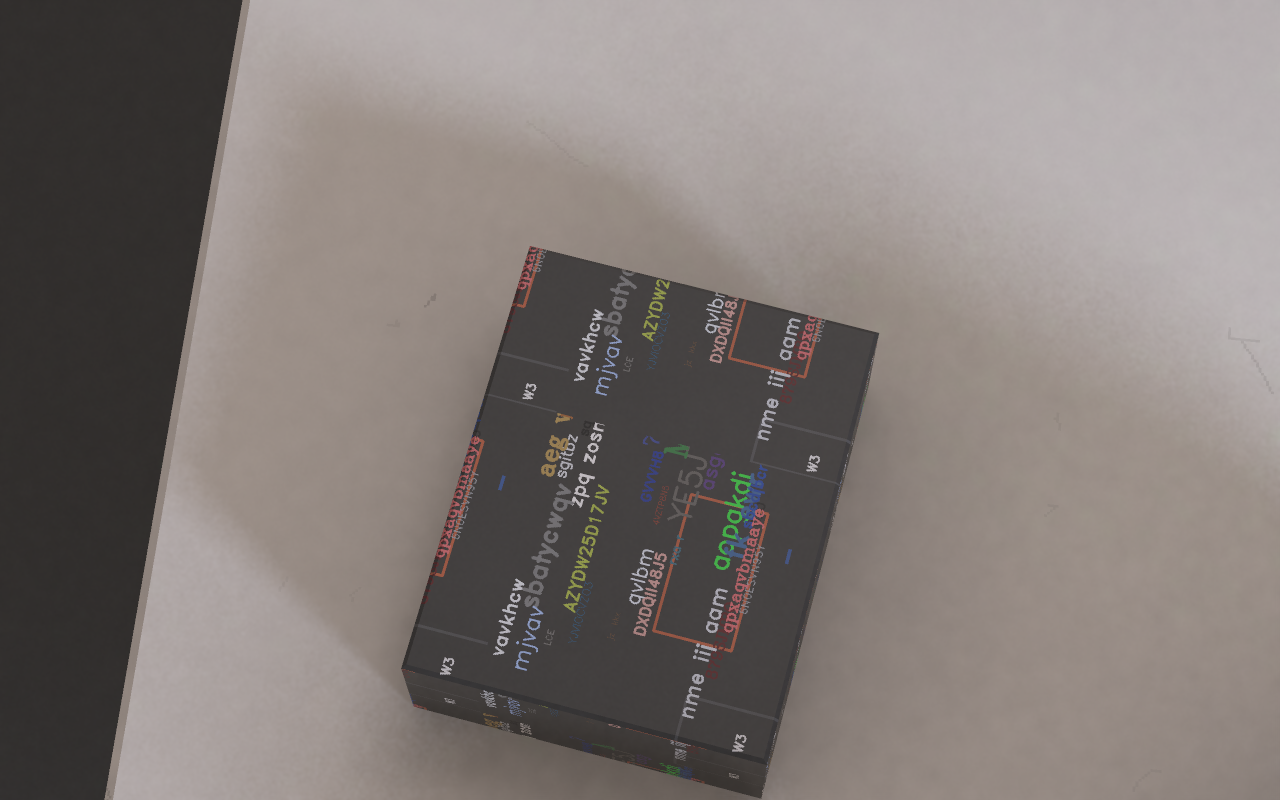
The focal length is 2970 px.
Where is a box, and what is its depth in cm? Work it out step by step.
Pixel: (641, 521)
Edges: (577, 749), (697, 288)
Size in the image = √((697 − 577)² + (749 − 288)²) = 476 px
Actual size ≈ 8.7 cm
Distance = focal length × actual size / size in the image = 2970 × 8.7 / 476 = 54.3 cm
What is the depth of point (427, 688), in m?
0.53
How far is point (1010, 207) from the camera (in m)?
0.59
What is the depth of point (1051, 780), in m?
0.55
